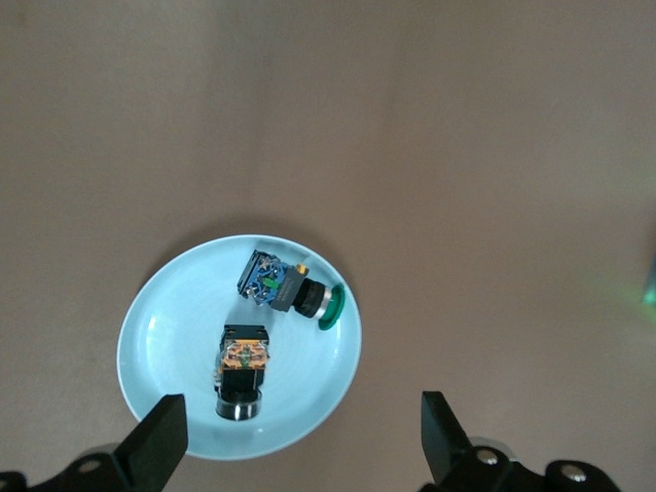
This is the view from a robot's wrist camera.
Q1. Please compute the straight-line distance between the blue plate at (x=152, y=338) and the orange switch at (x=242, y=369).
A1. about 72 millimetres

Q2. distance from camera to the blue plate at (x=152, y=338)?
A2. about 301 millimetres

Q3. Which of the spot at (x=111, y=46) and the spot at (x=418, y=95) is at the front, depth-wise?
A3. the spot at (x=111, y=46)

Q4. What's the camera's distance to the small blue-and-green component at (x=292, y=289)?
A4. about 296 millimetres

